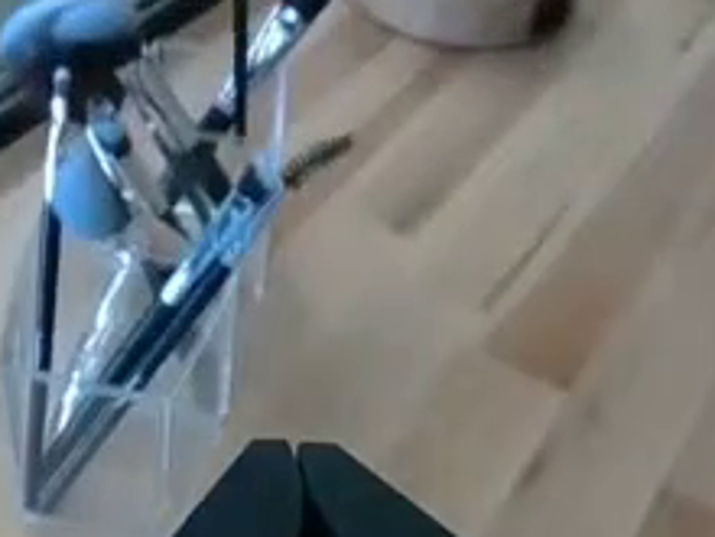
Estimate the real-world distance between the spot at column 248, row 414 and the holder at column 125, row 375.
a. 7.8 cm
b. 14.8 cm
a
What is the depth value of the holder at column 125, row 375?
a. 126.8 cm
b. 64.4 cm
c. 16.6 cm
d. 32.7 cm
d
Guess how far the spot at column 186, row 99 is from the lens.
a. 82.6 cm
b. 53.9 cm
b
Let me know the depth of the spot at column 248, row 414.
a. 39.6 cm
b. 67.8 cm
a
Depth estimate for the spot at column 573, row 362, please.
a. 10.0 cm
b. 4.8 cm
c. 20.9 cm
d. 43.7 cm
d
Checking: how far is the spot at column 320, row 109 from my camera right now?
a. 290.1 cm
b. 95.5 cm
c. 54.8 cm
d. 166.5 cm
c
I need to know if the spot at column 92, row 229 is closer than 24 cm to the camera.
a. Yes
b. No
b
